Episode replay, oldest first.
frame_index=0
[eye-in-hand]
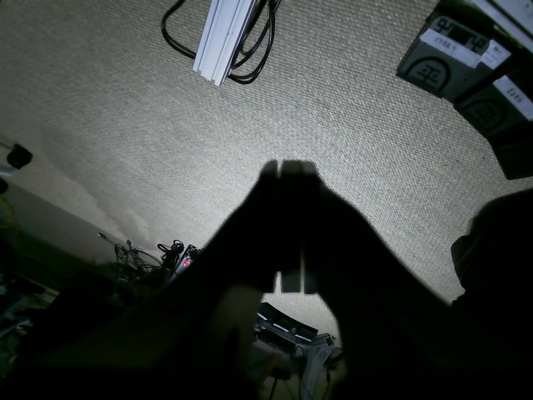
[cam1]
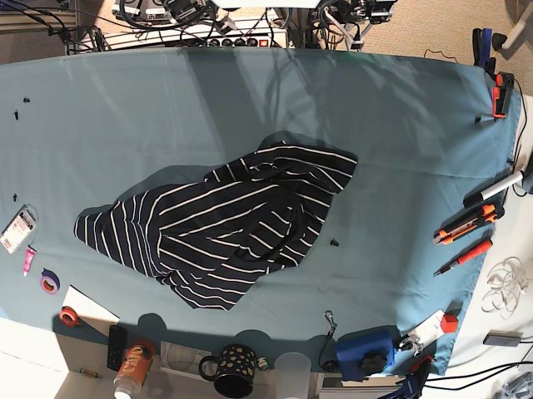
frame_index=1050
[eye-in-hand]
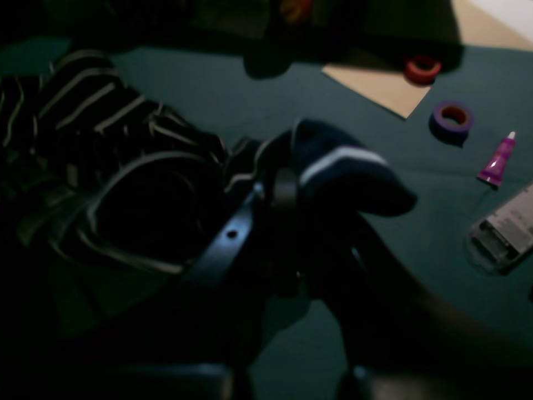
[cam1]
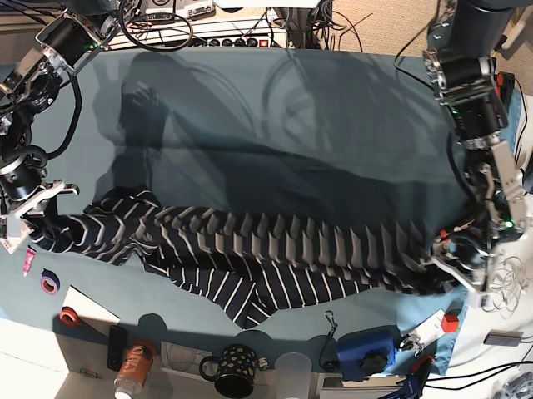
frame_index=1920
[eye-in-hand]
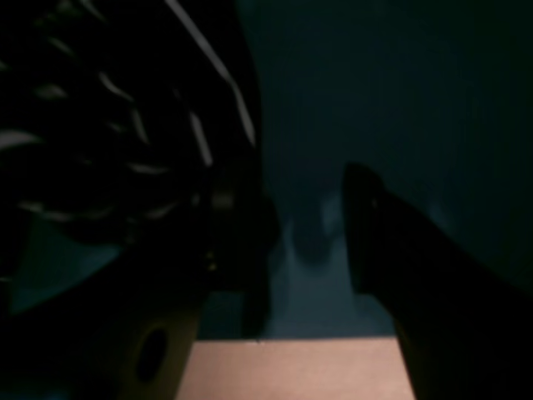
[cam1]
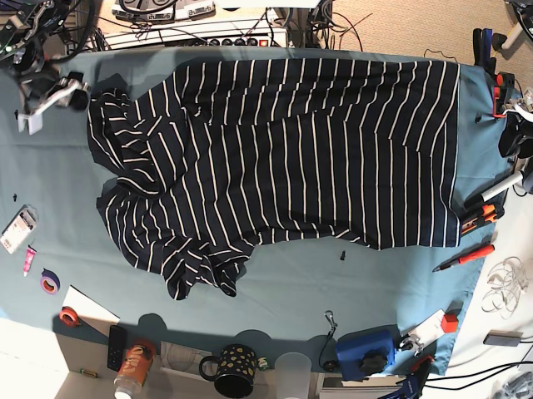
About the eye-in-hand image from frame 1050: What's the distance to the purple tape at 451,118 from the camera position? 0.377 m
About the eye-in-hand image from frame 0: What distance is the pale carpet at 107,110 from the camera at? 0.913 m
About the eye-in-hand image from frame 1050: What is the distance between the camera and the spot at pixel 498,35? 0.460 m
